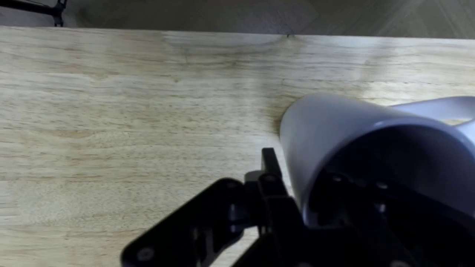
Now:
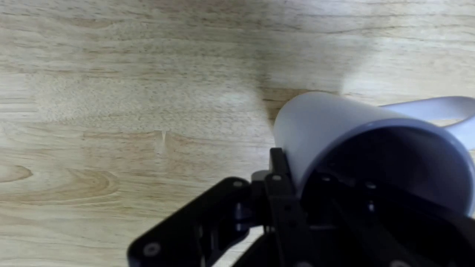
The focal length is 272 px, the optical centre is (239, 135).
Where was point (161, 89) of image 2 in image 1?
[144, 190]
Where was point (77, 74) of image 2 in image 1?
[60, 179]
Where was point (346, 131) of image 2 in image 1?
moved
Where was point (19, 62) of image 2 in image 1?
[1, 170]
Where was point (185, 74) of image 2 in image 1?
[168, 176]
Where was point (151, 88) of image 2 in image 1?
[135, 190]
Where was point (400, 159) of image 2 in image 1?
moved
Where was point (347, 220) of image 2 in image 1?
on the gripper
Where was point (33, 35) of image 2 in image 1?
[16, 146]
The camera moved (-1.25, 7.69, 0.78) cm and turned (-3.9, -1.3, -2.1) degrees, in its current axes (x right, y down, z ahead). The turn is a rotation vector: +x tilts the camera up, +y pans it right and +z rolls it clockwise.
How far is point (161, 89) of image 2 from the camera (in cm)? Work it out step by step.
Same point in image 1: (144, 190)
Lens distortion: small
Without the rotation = (144, 190) rotated by (3.9, 1.3, 2.1) degrees = (150, 167)
Shift in y = 167 - 89 = 78 px
Pixels from centre = 167 - 135 = 32 px
Depth = (focal length * move down - pixels from centre * move ahead) / shift = (272 * 7.69 - 32 * 0.78) / 78 = (2091.68 - 24.96) / 78 = 2066.72 / 78 = 26.5 cm
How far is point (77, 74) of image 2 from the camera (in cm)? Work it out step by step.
Same point in image 1: (60, 179)
Lens distortion: small
Without the rotation = (60, 179) rotated by (3.9, 1.3, 2.1) degrees = (69, 153)
Shift in y = 153 - 74 = 79 px
Pixels from centre = 153 - 135 = 18 px
Depth = (focal length * move down - pixels from centre * move ahead) / shift = (272 * 7.69 - 18 * 0.78) / 79 = (2091.68 - 14.04) / 79 = 2077.64 / 79 = 26.3 cm
